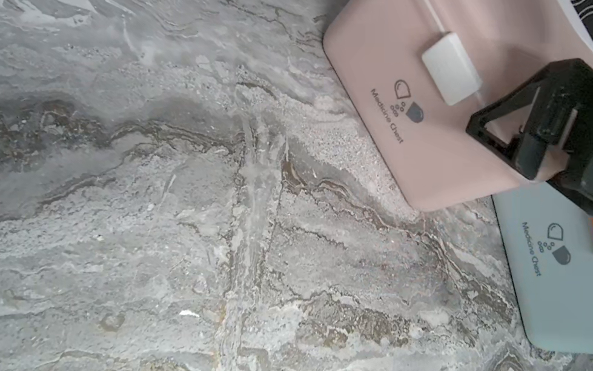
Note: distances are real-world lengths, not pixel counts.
Measure how far the spot at pixel x=514, y=269 and the spot at pixel x=408, y=73 are from each other.
257 mm.
is the spot at pixel x=408, y=73 closer than 170 mm to the camera
Nope.
Is the spot at pixel x=289, y=153 more in the foreground than the spot at pixel x=514, y=269?
Yep.
Between the spot at pixel x=499, y=26 and the spot at pixel x=338, y=41, what's closest to the camera?
The spot at pixel x=499, y=26.
Depth of the spot at pixel x=64, y=76 from the viewer?
298 mm.
How far into the scene is the spot at pixel x=207, y=131, counting from the camera?
340 mm.
For the log: distance between the spot at pixel x=289, y=153 and the spot at pixel x=207, y=131?
76 mm.
